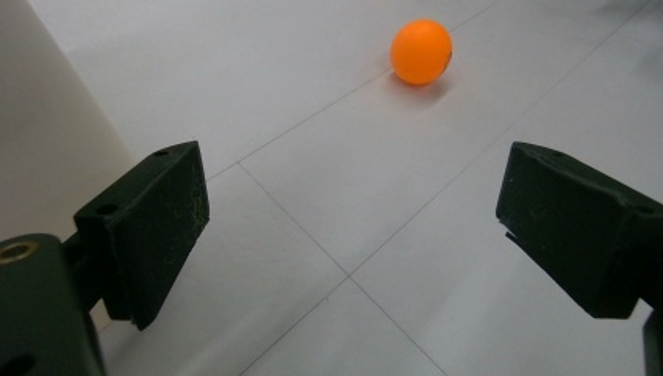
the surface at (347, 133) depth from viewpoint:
8.2 in
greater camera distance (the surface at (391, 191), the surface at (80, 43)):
The surface at (80, 43)
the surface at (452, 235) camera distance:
6.6 in
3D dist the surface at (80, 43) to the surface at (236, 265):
9.6 in
